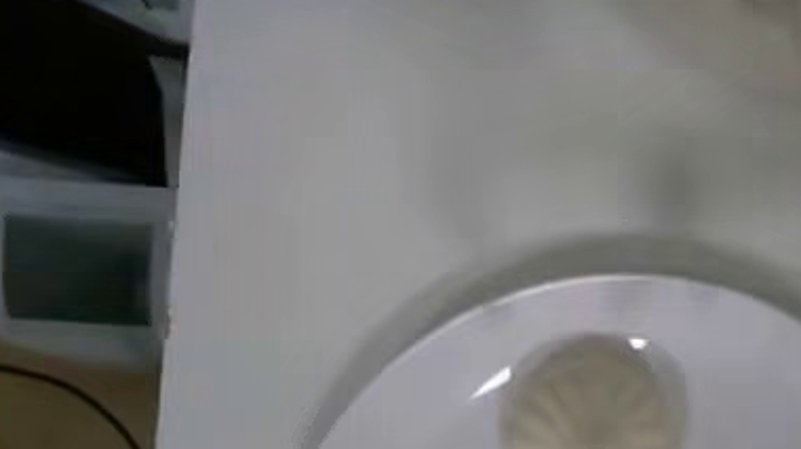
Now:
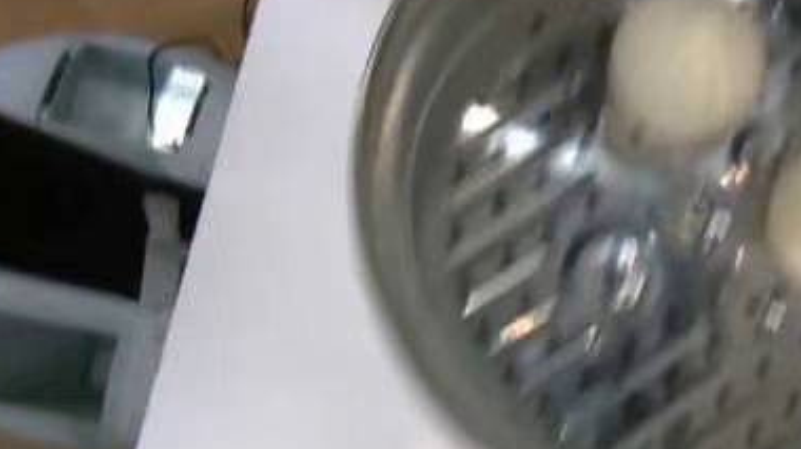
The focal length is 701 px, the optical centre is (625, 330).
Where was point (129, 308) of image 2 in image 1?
[159, 194]
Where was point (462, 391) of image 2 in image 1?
out of view
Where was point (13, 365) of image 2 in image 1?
[49, 283]
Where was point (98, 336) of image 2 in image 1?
[133, 238]
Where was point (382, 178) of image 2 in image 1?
out of view
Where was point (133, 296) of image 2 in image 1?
[161, 184]
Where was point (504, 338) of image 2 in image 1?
out of view
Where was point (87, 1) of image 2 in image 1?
out of view
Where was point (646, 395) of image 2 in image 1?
out of view
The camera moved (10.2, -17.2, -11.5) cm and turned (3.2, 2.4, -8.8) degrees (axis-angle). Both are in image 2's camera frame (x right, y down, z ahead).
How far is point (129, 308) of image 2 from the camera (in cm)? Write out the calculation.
Match in image 1: (159, 194)
Lens distortion: small
Corrected for the turn = (159, 194) rotated by (-3.2, -2.4, 8.8) degrees = (146, 158)
Shift in y = 158 - 308 = -150 px
Pixels from centre = 158 - 330 = -172 px
Depth = (focal length · move down - pixels from centre · move ahead) / shift = (701 · (-17.2) - (-172) · (-11.5)) / (-150) = (-12057.2 - 1978) / (-150) = -14035.2 / (-150) = 93.6 cm
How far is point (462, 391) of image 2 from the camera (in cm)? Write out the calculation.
Match in image 1: out of view, so can't triangulate
Depth ≈ 32.0 cm
